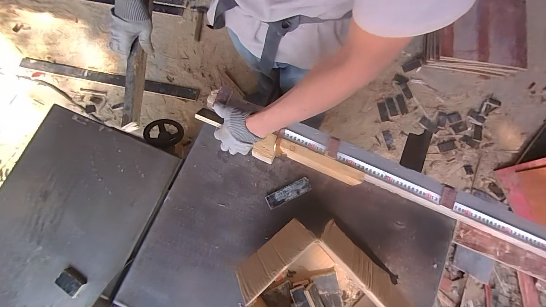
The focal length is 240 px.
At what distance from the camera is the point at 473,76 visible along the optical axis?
1476 mm

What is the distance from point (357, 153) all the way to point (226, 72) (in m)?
1.113

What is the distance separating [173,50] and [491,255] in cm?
171.8

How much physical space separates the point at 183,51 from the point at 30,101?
37.14 inches

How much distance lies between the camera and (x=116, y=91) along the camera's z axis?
145.7cm

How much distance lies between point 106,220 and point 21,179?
0.777 ft

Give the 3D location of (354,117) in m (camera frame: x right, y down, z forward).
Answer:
(0.483, -0.210, 1.433)

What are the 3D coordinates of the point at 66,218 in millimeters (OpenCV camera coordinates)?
(-508, 160, 597)

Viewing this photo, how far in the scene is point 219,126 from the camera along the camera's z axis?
0.594m

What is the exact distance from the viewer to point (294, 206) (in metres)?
0.617

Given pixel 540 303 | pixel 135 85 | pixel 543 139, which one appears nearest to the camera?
pixel 135 85

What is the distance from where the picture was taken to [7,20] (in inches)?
59.96

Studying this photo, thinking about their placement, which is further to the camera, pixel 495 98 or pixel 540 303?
pixel 495 98

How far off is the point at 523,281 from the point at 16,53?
3205 millimetres

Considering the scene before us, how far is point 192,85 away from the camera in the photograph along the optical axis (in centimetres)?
145.9

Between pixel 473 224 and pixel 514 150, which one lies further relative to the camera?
pixel 514 150

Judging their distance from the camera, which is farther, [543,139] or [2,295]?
[543,139]

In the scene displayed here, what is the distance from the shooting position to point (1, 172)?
1310 millimetres

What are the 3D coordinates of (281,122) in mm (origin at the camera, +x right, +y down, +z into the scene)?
(17, -59, 460)

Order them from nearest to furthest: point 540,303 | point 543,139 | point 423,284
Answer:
point 423,284 → point 540,303 → point 543,139

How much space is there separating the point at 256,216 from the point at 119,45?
0.509 metres

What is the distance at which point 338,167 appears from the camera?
0.584 m

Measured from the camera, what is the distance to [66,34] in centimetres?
151.1
